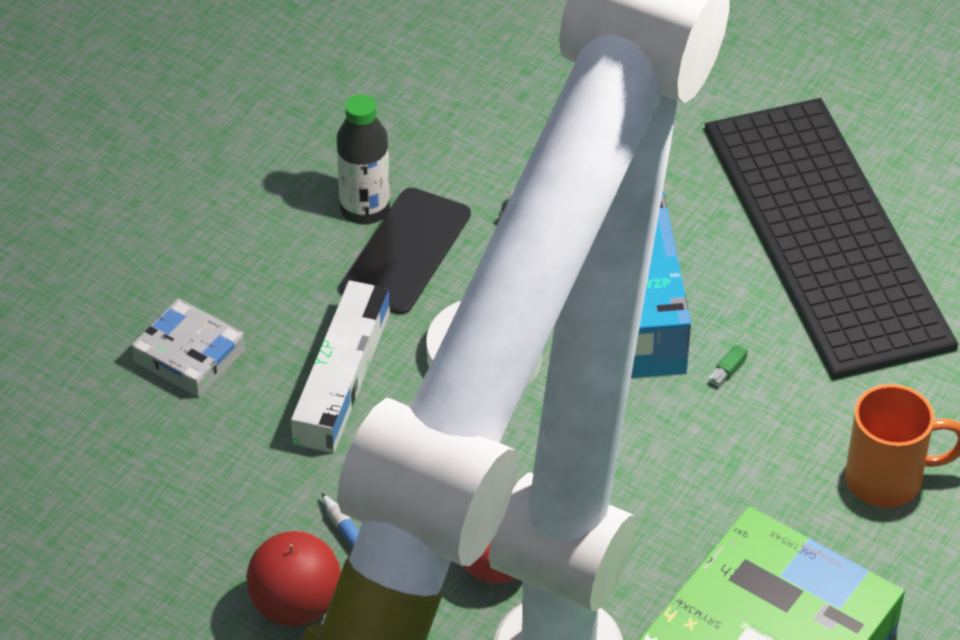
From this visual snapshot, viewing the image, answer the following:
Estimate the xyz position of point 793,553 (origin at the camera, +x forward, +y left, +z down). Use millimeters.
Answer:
(2428, -277, 206)

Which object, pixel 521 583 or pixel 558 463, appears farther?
pixel 521 583

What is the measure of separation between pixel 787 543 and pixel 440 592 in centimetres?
62.0

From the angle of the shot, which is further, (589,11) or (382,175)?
(382,175)

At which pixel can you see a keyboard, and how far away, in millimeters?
(830, 239), 2743 millimeters

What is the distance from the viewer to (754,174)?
280.1 cm

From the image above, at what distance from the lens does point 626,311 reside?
2099 mm

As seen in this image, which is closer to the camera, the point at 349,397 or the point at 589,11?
the point at 589,11

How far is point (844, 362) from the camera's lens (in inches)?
103.87

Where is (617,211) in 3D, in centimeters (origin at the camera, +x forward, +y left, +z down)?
(203.5, -10.2, -8.0)

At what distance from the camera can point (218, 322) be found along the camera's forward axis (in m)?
2.654

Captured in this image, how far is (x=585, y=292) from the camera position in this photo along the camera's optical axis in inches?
82.15

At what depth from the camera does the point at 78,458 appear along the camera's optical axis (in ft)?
8.454

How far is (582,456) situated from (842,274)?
0.615m

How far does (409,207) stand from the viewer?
2.782 m

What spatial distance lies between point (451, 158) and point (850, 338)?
18.40 inches

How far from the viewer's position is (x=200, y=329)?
2.648 metres

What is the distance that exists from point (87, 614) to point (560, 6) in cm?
92.0
